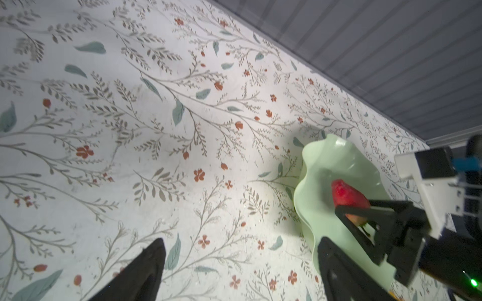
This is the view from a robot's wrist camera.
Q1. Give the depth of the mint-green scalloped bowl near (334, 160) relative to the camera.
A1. Around 31.6 centimetres

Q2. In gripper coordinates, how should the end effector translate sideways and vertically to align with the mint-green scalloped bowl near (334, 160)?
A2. Right: 17.6 centimetres, down: 6.9 centimetres

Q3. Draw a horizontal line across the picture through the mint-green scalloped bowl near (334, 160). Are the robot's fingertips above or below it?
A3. Below

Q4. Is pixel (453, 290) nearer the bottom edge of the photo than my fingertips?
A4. Yes

